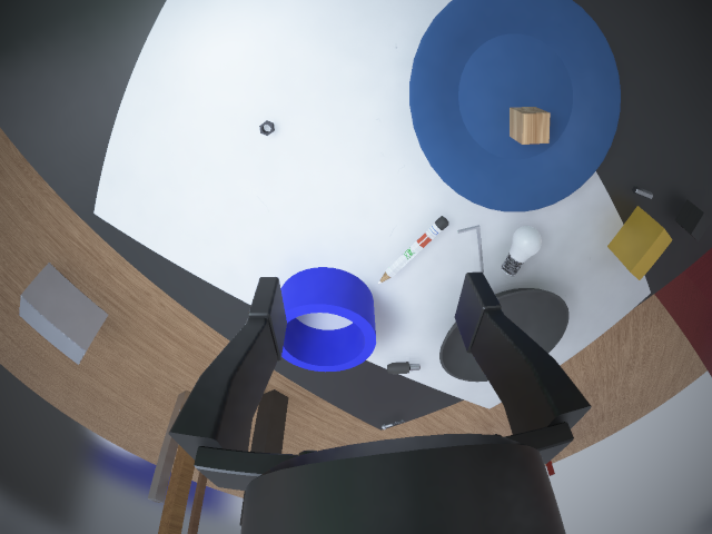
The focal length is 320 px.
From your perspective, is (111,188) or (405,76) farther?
(111,188)

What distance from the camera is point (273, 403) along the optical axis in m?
1.573

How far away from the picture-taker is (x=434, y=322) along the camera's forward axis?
338 mm

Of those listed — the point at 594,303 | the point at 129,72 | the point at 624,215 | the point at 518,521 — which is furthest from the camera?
the point at 594,303

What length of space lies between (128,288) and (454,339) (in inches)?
55.88

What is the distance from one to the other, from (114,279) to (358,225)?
1417mm

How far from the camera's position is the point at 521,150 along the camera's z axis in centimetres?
21.8

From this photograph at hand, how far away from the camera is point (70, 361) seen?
1.641 metres

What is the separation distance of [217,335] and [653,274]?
1.519 meters

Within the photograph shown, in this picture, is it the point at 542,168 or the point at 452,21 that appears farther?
the point at 542,168

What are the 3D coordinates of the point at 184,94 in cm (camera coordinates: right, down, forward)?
(-12.7, -12.8, 19.1)

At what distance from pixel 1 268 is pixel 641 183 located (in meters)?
2.635

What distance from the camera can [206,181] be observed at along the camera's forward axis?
0.236 metres

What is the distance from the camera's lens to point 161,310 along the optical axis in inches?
50.28

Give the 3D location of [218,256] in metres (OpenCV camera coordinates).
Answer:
(-0.128, -0.010, 0.282)

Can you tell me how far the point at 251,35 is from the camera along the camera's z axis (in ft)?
0.558

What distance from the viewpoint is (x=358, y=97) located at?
0.660 ft
